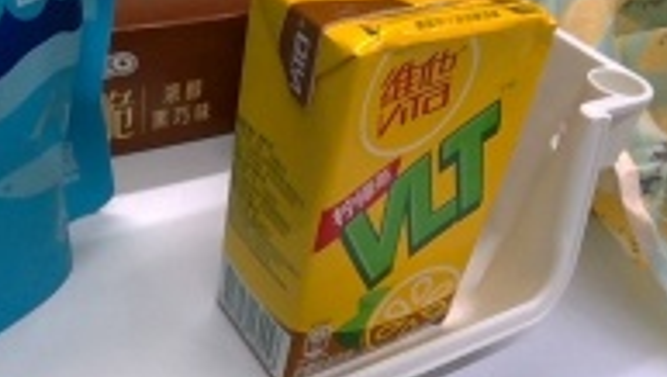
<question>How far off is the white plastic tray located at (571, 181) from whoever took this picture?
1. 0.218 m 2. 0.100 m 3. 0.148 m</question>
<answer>1. 0.218 m</answer>
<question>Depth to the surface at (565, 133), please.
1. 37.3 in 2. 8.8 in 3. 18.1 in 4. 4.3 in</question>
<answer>2. 8.8 in</answer>
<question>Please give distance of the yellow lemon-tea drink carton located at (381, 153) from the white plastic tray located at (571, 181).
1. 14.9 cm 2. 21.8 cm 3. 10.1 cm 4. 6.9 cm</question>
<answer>4. 6.9 cm</answer>
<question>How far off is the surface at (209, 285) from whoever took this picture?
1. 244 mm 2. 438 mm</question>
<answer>1. 244 mm</answer>
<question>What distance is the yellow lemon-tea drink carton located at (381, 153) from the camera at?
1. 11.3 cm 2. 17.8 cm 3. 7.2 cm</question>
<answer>2. 17.8 cm</answer>
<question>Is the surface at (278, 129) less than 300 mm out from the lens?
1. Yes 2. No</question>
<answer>1. Yes</answer>
